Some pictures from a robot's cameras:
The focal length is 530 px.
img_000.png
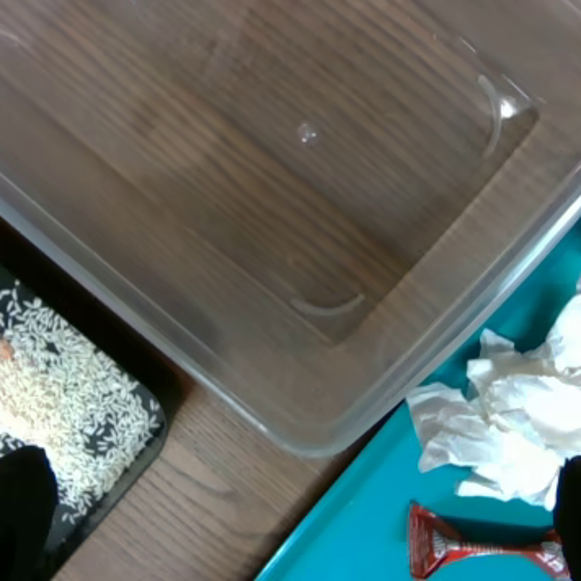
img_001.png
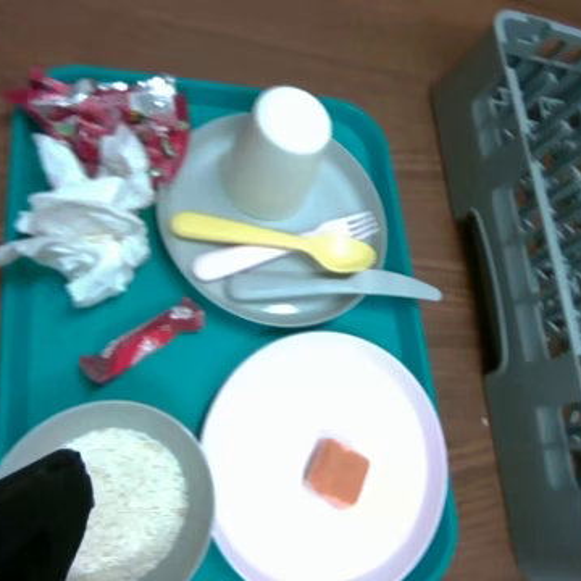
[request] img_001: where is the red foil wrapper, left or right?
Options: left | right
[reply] left
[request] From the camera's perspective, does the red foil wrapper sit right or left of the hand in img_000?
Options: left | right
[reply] right
